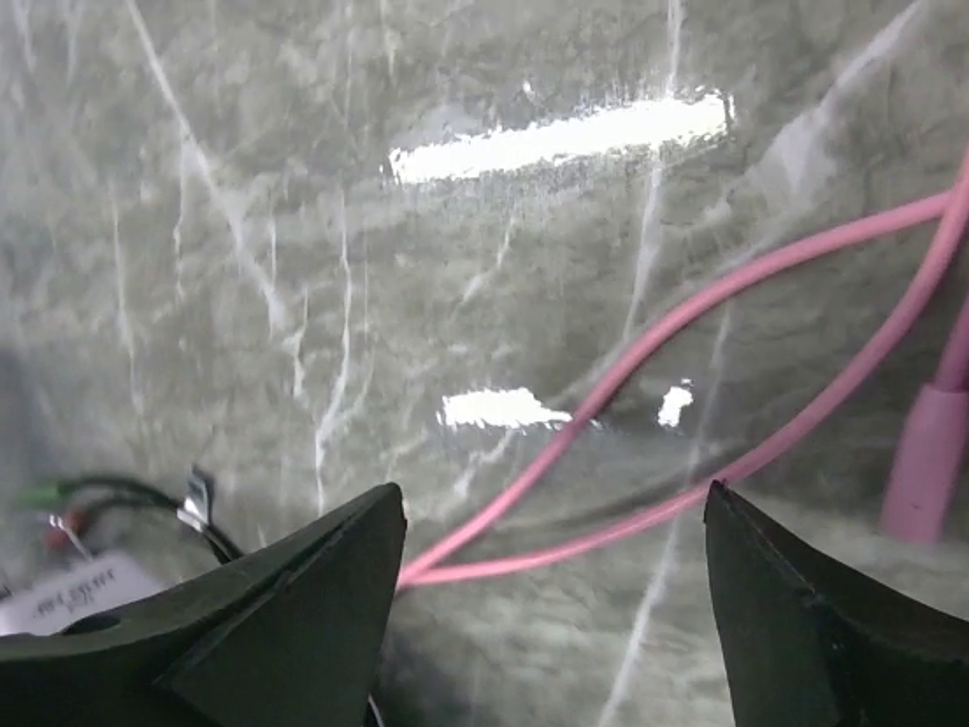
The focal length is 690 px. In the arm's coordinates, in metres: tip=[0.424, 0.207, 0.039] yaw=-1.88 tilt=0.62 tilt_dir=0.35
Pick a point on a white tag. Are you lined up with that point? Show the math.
White tag: at (95, 587)
Spot straight below the gripper: (595, 456)
Error right in the picture ≈ -0.157 m
Error up in the picture ≈ -0.060 m
Picture right, in the arm's axes = (cos(yaw), sin(yaw)) = (cos(-1.88), sin(-1.88)) = (-0.304, -0.953)
Picture up, in the arm's axes = (-sin(yaw), cos(yaw)) = (0.953, -0.304)
Move = error right × picture right + error up × picture up = -0.157 × (-0.304, -0.953) + (-0.060) × (0.953, -0.304) = (-0.009, 0.168) m
Target = tip + move = (0.424, 0.207) + (-0.009, 0.168) = (0.415, 0.375) m
Distance to move = √((-0.009)² + 0.168²) = 0.168 m
Lined up (within 0.02 m)? 0.168 ≥ 0.02, so no
